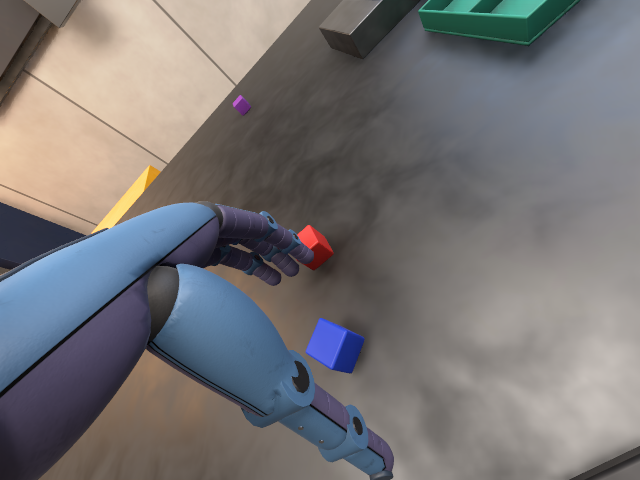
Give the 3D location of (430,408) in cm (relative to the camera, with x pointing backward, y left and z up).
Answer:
(-16.3, -6.6, -10.1)

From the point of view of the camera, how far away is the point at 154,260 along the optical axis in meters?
0.08

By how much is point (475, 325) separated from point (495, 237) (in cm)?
6.1

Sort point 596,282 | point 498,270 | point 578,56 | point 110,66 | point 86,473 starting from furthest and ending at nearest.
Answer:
point 110,66 → point 86,473 → point 578,56 → point 498,270 → point 596,282

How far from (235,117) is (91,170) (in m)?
1.33

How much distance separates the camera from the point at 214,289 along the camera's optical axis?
8.4 cm

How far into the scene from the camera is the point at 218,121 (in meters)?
0.73

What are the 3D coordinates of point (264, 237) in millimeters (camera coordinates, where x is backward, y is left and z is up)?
(-185, 38, 2)

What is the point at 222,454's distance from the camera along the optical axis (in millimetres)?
237

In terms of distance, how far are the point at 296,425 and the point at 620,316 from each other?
0.16 metres

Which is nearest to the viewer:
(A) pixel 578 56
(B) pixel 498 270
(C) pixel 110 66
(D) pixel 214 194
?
(B) pixel 498 270

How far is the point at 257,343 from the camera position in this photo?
0.09m

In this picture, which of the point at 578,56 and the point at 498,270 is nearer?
the point at 498,270

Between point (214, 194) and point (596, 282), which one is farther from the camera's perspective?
point (214, 194)

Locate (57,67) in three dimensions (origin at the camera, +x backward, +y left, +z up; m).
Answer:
(-1.188, 1.149, 0.755)

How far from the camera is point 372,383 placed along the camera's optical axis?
189 mm

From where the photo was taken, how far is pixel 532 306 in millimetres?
156

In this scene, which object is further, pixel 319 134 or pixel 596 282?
pixel 319 134

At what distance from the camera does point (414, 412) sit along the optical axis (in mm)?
167

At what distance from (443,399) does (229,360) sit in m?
0.14

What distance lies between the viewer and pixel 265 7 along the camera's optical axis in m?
1.30

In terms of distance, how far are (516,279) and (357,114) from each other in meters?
0.27

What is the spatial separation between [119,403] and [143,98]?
1.48 meters
